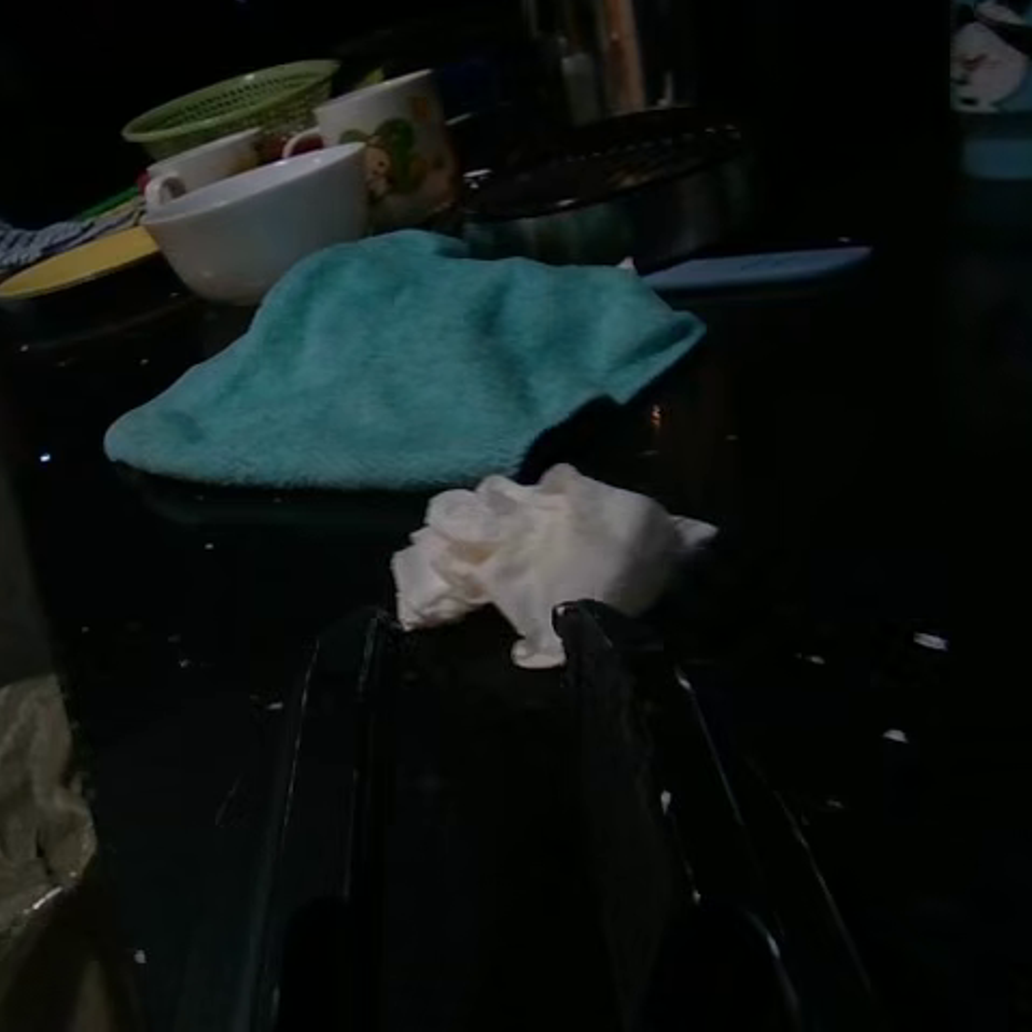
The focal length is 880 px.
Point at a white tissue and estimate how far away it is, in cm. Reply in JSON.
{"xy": [567, 537], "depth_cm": 16.9}
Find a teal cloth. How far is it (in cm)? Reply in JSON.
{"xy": [403, 363], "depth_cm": 28.8}
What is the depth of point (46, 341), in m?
0.561
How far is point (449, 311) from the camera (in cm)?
29.4
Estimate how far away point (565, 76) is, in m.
0.418
